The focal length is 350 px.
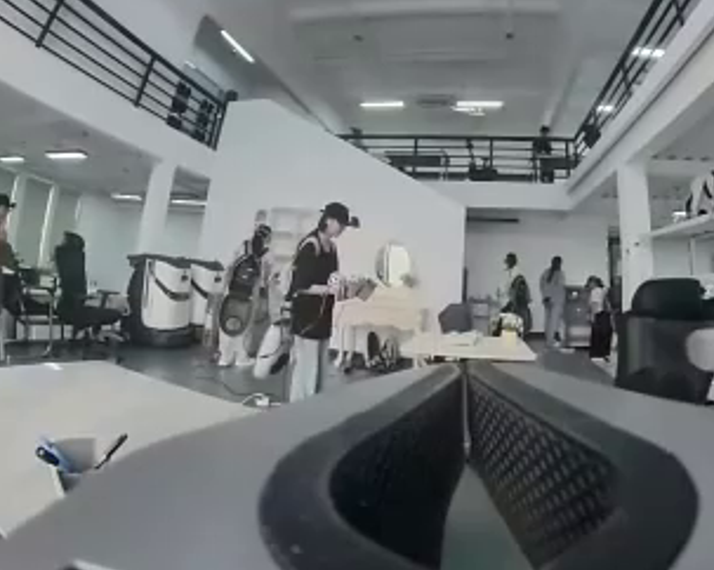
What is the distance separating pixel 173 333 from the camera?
4237 millimetres

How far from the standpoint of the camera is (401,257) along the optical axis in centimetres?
441.1

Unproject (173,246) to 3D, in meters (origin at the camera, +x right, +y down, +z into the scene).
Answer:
(-3.964, -0.673, 7.685)

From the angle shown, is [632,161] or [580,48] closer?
[632,161]

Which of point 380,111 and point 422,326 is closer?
point 422,326

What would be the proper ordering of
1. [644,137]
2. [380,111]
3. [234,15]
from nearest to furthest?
[644,137] → [234,15] → [380,111]

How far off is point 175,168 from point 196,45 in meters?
3.71

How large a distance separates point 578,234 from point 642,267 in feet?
9.69

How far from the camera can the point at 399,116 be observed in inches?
348.30

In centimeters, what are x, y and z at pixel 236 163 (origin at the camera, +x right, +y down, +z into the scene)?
(-183.0, -169.0, 511.8)

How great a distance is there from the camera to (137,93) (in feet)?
13.22

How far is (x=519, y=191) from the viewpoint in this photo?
5046 mm

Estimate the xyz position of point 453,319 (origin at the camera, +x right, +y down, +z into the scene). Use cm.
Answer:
(106.5, 41.4, 400.7)

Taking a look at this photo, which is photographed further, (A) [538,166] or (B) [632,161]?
(A) [538,166]

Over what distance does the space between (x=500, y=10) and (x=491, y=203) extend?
3.56 m

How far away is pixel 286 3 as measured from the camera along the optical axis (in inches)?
216.84

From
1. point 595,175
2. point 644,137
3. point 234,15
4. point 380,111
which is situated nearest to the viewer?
point 644,137

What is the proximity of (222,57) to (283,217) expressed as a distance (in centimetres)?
483.2

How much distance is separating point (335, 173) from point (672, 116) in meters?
3.92

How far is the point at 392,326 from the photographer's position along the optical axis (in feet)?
14.19

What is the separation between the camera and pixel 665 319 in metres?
1.15

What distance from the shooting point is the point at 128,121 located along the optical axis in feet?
12.69

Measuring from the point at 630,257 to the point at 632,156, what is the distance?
3.346ft
